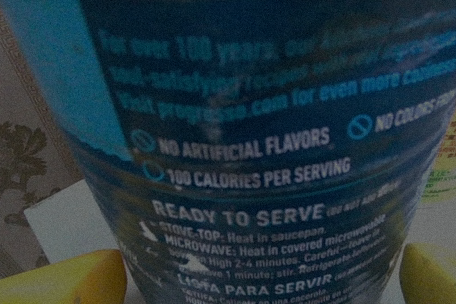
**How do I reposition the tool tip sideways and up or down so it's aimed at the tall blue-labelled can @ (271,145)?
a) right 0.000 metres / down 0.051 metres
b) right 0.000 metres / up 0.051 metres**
b)

